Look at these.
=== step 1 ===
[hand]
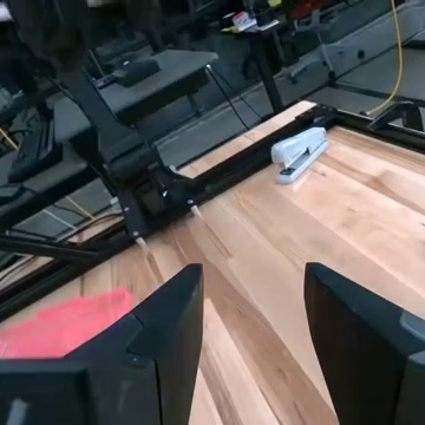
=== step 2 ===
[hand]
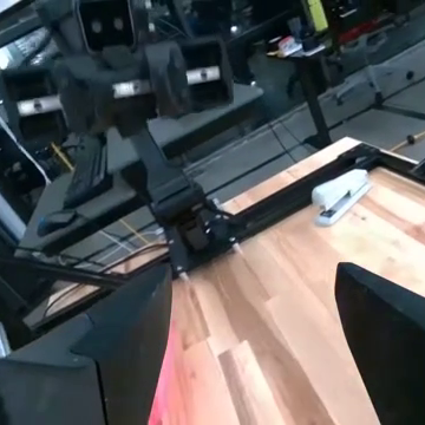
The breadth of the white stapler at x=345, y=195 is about 5.8 cm.
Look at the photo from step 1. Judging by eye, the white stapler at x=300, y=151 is 64.1 cm from the camera.
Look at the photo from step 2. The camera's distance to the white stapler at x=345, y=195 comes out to 66.0 cm.
